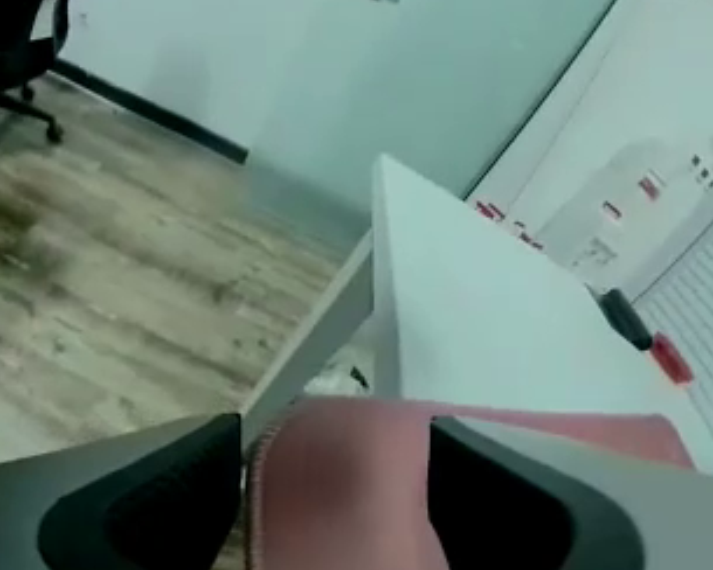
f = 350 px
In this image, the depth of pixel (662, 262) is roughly 0.595 meters.
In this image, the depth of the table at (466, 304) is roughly 0.252 meters.
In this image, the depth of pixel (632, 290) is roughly 0.643 meters.
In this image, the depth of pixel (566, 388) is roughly 0.249 meters.
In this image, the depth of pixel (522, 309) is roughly 0.305 meters.
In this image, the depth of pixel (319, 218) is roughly 1.674 meters.
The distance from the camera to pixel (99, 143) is 1.266 meters.
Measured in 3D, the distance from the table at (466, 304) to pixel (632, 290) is 0.632 meters.
